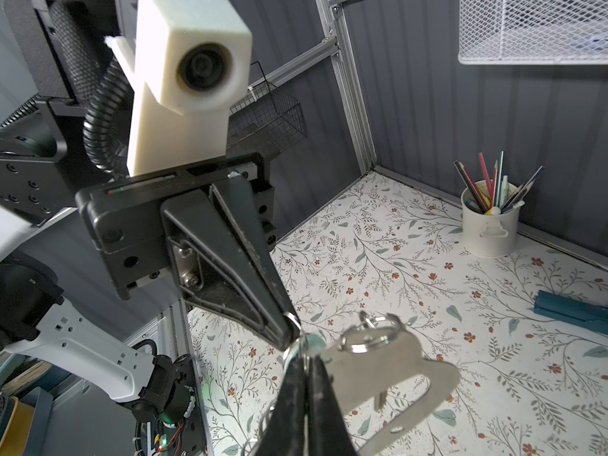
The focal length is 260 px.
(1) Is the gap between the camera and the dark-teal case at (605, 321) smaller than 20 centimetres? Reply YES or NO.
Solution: NO.
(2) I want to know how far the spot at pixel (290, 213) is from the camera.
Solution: 86.6 centimetres.
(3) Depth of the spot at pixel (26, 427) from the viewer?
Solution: 63.0 centimetres.
